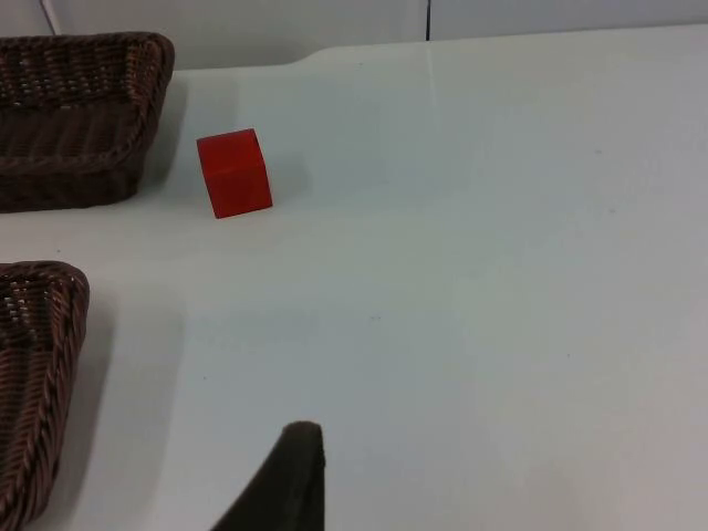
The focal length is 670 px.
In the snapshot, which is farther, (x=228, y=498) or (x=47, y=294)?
(x=47, y=294)

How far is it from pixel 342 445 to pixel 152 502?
0.119 m

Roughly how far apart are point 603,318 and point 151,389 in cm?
31.9

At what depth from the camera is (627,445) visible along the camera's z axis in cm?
41.6

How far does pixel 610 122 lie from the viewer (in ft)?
2.052

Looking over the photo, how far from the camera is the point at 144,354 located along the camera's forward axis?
0.481 metres

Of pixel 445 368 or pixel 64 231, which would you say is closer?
pixel 445 368

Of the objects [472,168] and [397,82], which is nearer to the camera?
[472,168]

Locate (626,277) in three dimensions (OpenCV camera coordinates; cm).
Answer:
(20.3, -0.5, 50.3)

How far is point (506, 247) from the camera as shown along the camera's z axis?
53.0 cm

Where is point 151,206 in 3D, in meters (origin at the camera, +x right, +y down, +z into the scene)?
(-0.174, -0.067, 0.583)

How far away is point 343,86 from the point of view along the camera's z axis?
68.6 centimetres

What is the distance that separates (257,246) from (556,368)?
249 mm

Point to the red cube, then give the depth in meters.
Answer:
(232, 173), 0.536 meters

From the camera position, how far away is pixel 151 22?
0.707 m

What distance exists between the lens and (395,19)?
2.329 ft

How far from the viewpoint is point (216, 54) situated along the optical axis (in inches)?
28.99

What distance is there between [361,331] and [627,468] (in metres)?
0.192
